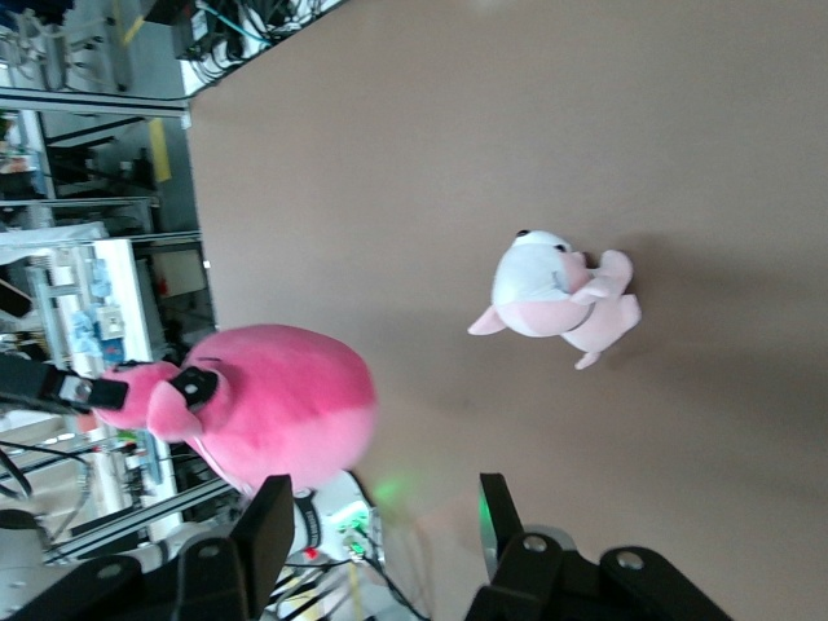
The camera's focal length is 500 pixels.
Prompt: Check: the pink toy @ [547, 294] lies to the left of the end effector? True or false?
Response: False.

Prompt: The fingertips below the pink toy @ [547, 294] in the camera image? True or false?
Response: True.

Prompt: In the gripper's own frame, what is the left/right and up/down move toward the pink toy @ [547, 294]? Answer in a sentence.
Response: Shift 14.3 cm to the right and 3.9 cm up.

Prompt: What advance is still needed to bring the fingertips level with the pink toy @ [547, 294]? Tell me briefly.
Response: 33.6 cm in the pointing direction.

